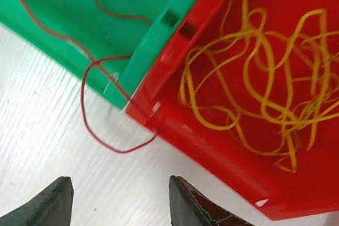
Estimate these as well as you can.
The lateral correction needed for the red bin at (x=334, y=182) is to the right.
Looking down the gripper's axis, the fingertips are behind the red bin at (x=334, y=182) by 1.4 cm.
